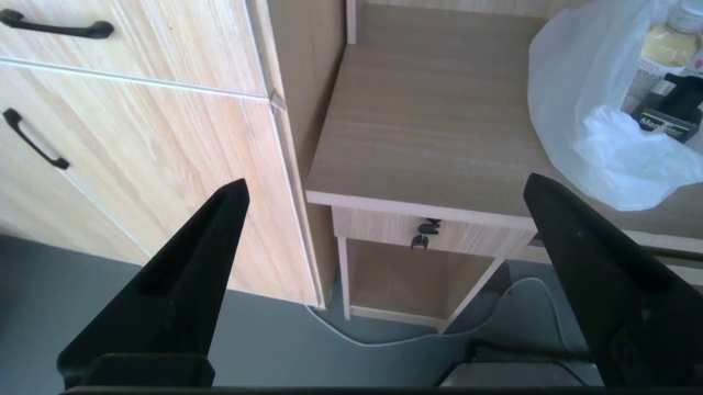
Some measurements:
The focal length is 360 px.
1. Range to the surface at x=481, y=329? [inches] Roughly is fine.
42 inches
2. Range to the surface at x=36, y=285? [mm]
1160 millimeters
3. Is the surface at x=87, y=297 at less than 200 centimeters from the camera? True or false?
true
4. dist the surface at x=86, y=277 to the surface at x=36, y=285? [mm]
149 millimeters
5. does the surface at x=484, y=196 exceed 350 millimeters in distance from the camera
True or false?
true
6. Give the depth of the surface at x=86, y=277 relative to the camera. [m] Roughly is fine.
1.17 meters
